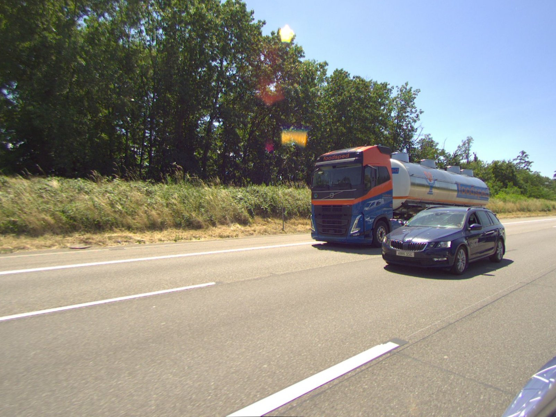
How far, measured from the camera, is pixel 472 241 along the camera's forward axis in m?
7.98

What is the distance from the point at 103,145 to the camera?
25882mm

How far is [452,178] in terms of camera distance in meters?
17.3

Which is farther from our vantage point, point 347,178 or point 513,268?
point 347,178

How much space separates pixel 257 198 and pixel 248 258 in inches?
428

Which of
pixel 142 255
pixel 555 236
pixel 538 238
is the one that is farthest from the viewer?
pixel 555 236

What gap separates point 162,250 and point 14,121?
60.0ft

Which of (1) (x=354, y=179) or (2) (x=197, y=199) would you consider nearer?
(1) (x=354, y=179)

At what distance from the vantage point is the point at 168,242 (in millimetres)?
13519

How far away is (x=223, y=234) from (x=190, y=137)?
16171 millimetres

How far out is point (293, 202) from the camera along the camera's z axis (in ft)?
71.5

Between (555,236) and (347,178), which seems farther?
(555,236)

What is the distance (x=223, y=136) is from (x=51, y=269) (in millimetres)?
30852

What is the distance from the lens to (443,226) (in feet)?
27.1

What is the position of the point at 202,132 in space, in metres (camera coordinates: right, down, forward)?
(-8.23, -7.88, 37.06)

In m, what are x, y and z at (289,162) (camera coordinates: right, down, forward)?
(1.19, -4.51, 34.78)

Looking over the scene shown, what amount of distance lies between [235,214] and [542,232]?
54.5 ft

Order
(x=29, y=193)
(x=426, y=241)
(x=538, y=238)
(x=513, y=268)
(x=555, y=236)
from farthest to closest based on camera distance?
(x=555, y=236), (x=538, y=238), (x=29, y=193), (x=513, y=268), (x=426, y=241)

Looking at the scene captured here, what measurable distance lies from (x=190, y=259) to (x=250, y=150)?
30.8m

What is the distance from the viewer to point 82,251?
1113cm

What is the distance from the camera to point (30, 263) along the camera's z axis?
8582 mm

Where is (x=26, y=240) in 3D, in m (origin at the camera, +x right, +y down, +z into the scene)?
(-8.24, 1.02, 11.08)

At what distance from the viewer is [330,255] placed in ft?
33.0
